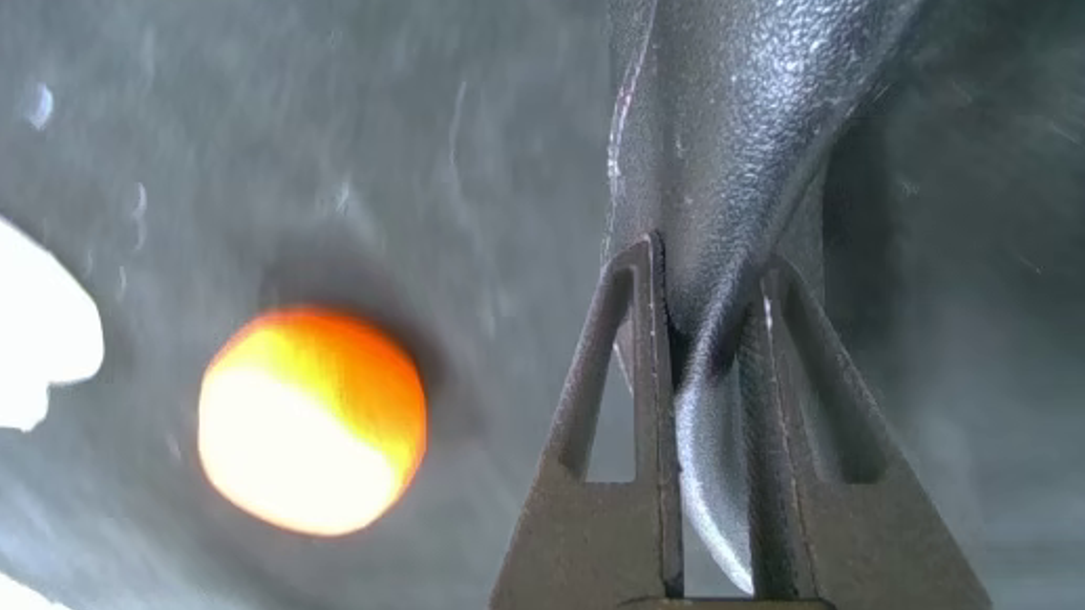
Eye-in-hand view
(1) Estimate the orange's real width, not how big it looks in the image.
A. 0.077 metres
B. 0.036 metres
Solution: A
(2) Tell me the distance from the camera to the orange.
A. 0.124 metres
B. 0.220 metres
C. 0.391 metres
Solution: B
